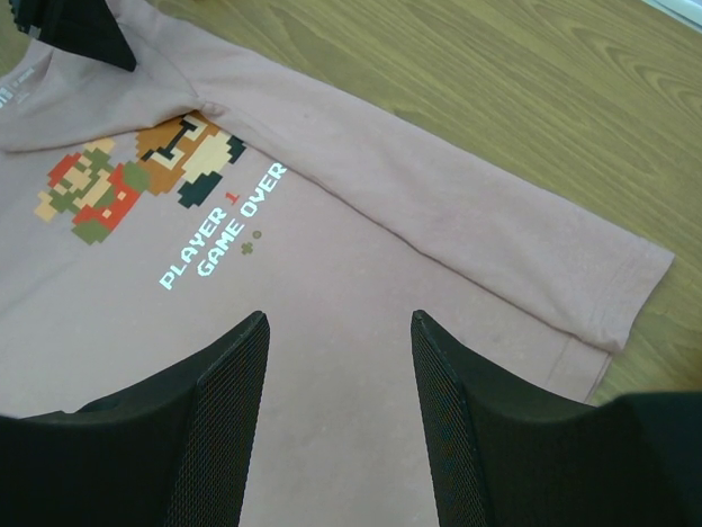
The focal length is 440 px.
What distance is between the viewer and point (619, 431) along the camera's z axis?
3.8 centimetres

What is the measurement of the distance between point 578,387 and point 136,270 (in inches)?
13.82

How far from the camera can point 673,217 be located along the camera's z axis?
325 mm

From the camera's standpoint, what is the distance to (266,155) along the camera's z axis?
1.283ft

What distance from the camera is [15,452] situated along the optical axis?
0.045m

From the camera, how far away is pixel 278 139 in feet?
1.279

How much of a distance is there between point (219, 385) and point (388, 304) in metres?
0.240

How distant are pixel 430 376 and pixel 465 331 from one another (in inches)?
8.36

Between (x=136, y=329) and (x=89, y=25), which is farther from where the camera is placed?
(x=89, y=25)

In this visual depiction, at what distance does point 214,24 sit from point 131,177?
0.617 feet

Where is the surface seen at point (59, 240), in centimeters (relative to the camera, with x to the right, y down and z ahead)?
(-26.0, -2.1, 39.2)

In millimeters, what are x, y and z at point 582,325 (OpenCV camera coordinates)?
(158, 43, 299)

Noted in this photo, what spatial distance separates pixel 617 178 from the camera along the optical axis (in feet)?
1.119

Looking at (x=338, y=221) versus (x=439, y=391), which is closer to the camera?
(x=439, y=391)

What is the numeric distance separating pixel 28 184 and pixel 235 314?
0.835 ft

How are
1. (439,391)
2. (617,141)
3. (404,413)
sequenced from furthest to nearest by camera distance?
1. (617,141)
2. (404,413)
3. (439,391)

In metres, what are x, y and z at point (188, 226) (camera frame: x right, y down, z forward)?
(-0.139, -0.031, 0.378)

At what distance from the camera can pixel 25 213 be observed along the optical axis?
406 mm

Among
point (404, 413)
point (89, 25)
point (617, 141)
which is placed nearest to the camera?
point (404, 413)

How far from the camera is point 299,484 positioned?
0.299 metres

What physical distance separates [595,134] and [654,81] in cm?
7.3

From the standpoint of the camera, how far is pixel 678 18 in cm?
38.2

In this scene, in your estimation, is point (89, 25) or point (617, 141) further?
point (89, 25)
